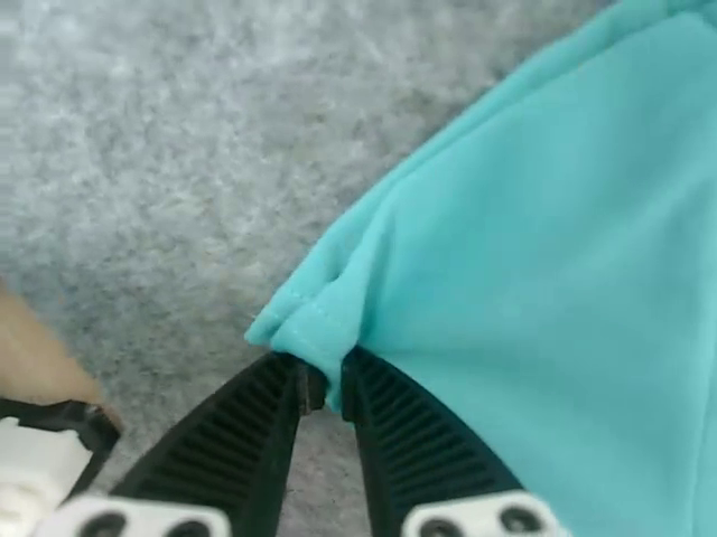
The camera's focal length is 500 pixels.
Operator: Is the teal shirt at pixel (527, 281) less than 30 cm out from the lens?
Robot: Yes.
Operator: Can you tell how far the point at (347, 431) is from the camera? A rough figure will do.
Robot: About 13 cm.
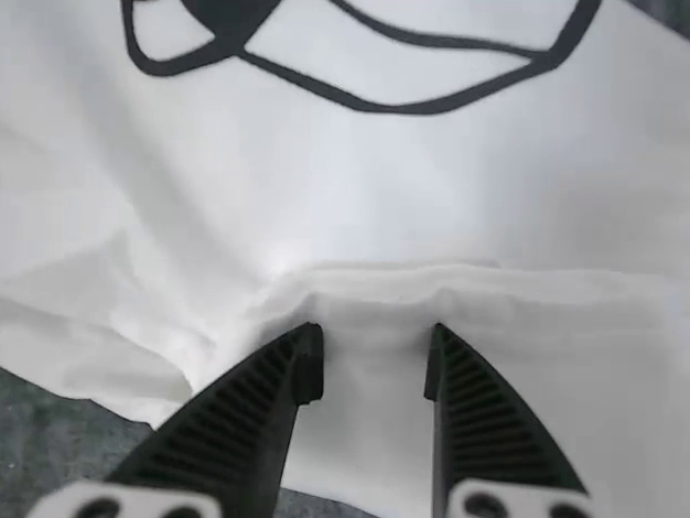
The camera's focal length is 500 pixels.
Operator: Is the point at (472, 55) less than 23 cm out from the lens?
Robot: Yes.
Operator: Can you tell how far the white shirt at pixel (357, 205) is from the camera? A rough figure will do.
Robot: About 12 cm.
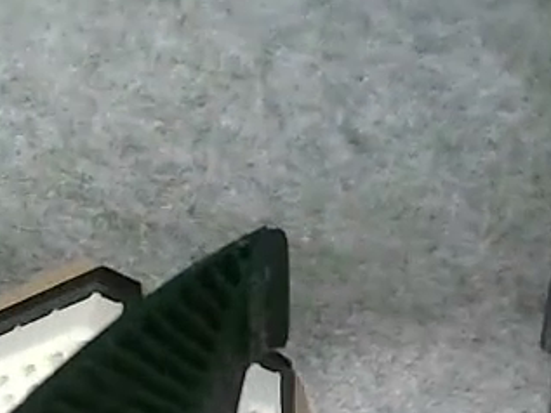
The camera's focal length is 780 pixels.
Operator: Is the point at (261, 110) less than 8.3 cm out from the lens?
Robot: No.
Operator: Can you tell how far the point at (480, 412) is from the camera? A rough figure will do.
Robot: About 26 cm.
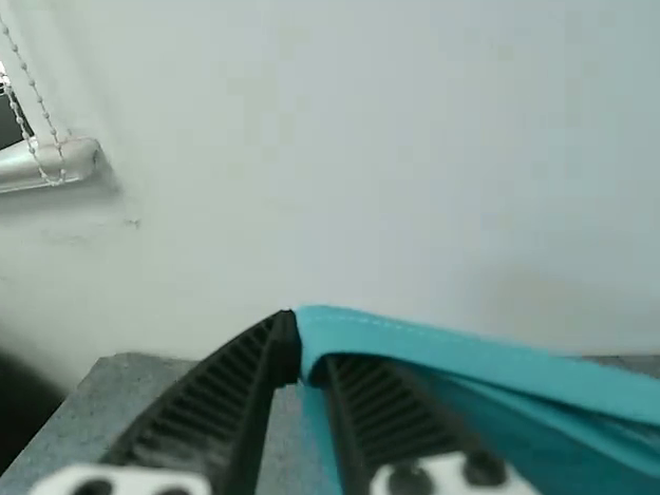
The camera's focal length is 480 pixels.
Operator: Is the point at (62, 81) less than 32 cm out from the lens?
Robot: No.
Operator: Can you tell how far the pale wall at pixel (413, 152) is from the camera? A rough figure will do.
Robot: About 38 cm.
